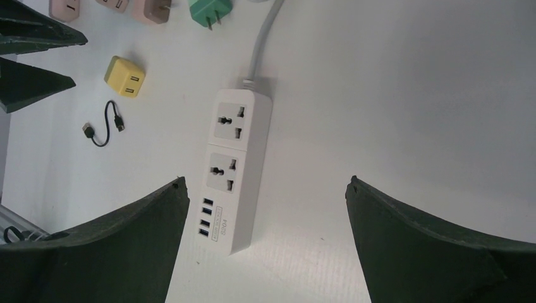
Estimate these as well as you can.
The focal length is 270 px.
### Is the power strip over 10 centimeters wide? Answer yes or no.
no

### Keeping the power strip where it is, which way must the pale pink plug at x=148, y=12 be moved to reach it, right or left?
right

### Taking the pale pink plug as the starting point, is the power strip up or down in the frame?
down

